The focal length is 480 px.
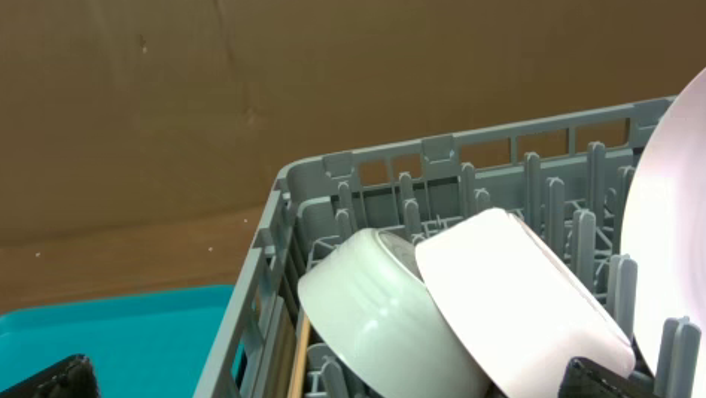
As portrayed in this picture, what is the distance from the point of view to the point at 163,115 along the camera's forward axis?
23.42 inches

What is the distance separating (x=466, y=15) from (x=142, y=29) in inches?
14.58

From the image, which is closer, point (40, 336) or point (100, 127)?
point (40, 336)

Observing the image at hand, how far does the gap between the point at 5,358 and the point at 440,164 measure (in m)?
0.443

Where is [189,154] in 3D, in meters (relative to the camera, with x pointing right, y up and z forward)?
(-0.212, 0.058, 0.616)

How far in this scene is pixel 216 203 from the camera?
64.5 centimetres

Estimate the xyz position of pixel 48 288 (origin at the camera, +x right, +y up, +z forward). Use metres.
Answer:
(-0.354, -0.104, 0.538)

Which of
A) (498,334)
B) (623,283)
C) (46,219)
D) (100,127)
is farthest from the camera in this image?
(46,219)

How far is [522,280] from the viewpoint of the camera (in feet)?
0.727

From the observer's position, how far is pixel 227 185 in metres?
0.634

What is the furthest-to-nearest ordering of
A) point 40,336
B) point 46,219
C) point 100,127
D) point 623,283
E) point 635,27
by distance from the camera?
1. point 46,219
2. point 100,127
3. point 635,27
4. point 40,336
5. point 623,283

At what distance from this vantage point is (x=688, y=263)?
27.4 centimetres

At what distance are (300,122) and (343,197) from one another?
0.532ft

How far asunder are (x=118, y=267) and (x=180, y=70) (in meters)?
0.246

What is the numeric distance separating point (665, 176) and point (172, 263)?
0.472 metres

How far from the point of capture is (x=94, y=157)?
62.1 centimetres

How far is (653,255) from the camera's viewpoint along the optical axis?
11.21 inches

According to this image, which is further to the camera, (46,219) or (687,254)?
(46,219)

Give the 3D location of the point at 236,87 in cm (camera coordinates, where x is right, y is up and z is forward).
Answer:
(-14.1, 13.4, 57.8)

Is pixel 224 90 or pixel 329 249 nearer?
pixel 329 249

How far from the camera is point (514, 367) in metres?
0.201

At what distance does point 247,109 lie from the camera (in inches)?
23.19

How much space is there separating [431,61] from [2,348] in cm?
53.4
